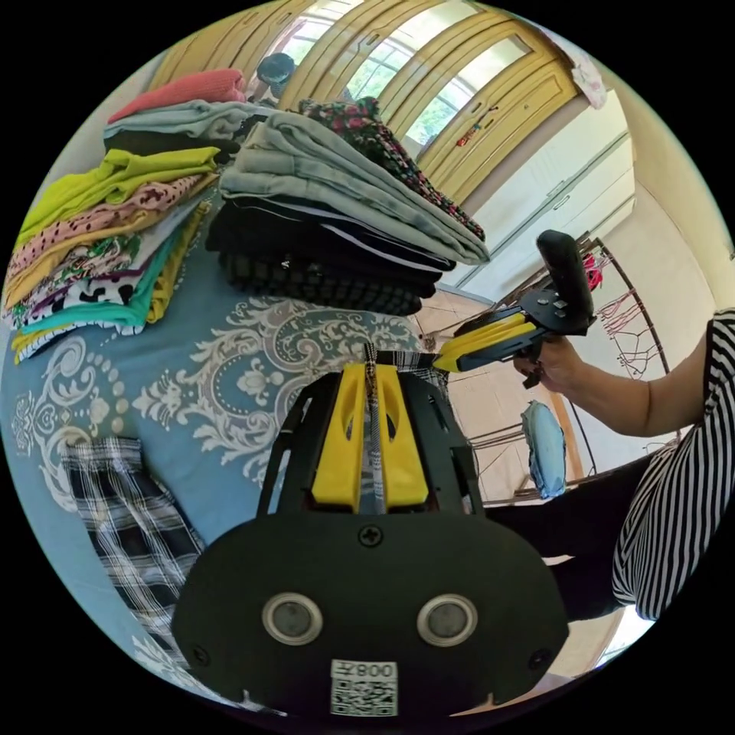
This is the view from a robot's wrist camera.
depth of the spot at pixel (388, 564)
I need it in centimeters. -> Somewhere near 4 centimeters.
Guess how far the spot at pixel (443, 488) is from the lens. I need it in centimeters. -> The depth is 6 centimeters.
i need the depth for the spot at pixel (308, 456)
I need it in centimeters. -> Estimated at 7 centimeters.
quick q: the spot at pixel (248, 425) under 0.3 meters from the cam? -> yes
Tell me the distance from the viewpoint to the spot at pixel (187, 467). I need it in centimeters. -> I'd say 19 centimeters.
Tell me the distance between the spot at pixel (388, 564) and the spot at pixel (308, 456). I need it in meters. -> Somewhere around 0.05 meters.
